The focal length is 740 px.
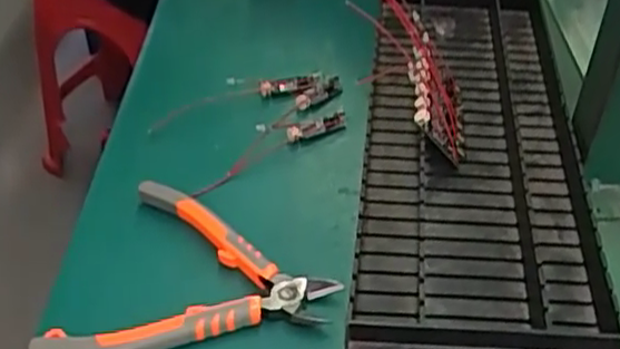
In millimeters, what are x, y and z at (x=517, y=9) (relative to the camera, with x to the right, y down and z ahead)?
(166, -133, 592)

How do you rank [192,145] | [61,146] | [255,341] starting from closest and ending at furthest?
1. [255,341]
2. [192,145]
3. [61,146]

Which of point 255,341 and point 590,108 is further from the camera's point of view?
point 590,108

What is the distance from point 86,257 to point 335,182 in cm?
16.7

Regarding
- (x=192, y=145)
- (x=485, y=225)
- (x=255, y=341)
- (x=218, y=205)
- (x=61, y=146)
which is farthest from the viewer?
(x=61, y=146)

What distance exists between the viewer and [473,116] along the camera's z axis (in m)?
0.507

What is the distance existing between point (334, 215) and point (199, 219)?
3.13 inches

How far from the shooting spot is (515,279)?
1.315 feet

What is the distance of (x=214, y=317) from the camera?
0.383 m

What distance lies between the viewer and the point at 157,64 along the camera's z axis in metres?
0.667

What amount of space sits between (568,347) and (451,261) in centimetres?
8.9

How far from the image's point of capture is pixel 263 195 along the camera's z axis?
0.463m

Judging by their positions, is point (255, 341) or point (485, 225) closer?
point (255, 341)

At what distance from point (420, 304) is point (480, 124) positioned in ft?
0.553

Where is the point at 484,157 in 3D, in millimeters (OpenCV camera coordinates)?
(114, -11, 477)

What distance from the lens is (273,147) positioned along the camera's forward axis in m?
0.487

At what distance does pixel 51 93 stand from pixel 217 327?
1.604 metres

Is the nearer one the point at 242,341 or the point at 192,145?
the point at 242,341

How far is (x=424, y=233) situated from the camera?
0.429 m

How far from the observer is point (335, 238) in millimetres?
443

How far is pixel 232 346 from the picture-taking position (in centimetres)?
38.6

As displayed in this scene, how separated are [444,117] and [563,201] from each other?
9.4 centimetres

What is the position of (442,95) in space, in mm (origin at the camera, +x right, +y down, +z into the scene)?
(89, -53, 496)
